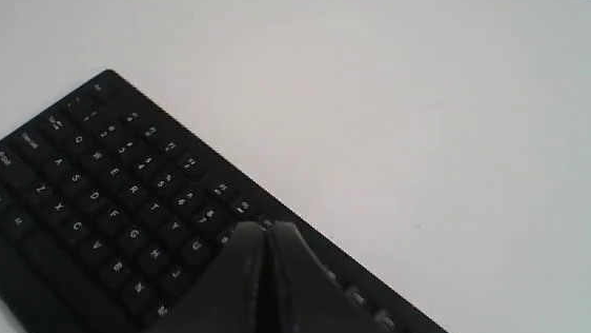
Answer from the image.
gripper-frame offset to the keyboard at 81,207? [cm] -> left: 10.6, down: 7.3 and forward: 18.0
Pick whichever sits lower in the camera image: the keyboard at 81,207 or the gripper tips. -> the gripper tips
